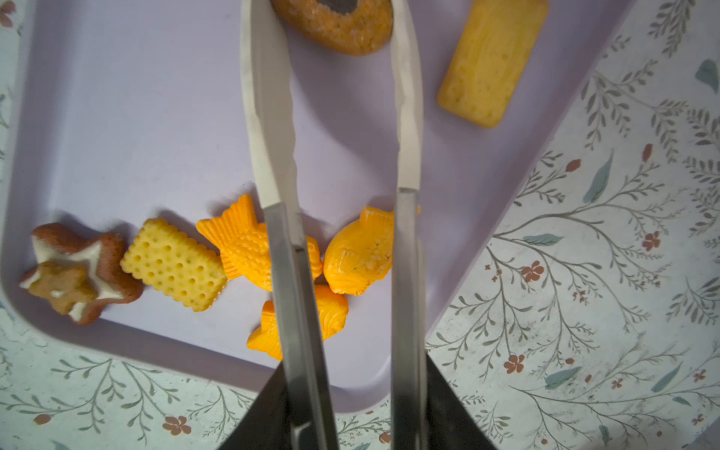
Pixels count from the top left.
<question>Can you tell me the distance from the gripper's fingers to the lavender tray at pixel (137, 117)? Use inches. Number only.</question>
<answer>5.6</answer>
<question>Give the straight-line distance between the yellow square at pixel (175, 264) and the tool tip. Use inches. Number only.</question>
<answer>4.1</answer>
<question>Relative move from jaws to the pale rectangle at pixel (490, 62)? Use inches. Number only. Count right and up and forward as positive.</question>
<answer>[2.5, 3.8, 3.1]</answer>
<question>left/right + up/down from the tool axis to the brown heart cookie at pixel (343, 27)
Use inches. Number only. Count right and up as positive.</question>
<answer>[-0.3, 4.3]</answer>
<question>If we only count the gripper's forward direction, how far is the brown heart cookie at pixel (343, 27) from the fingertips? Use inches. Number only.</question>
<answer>2.7</answer>
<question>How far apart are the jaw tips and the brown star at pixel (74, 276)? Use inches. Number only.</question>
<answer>5.4</answer>
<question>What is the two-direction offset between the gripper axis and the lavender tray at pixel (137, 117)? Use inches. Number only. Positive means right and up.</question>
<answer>[-4.1, 3.0]</answer>
